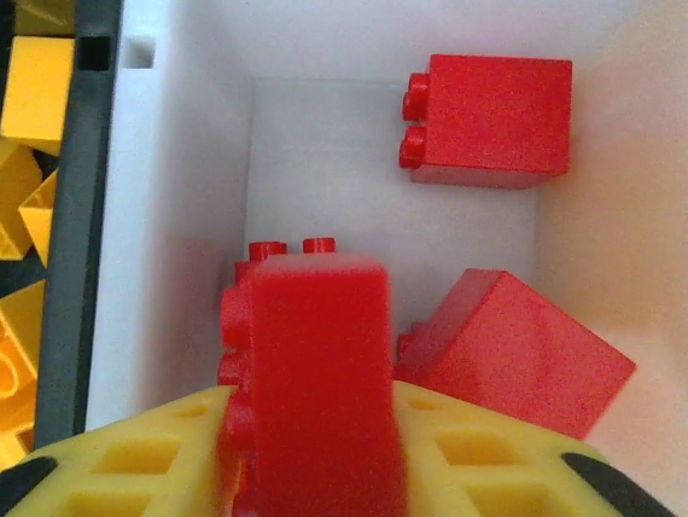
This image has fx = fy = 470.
Hey, the place where the held red brick located at (314, 348) is: how would the white bin located at (193, 58) have to move to get there, in the camera's left/right, up/down and forward/back?

Right 2.5 cm; down 5.3 cm; back 4.2 cm.

Which lies at a greater distance from the gripper's fingertips, the squared-up red brick located at (493, 118) or the tilted red brick located at (513, 348)?

The squared-up red brick.

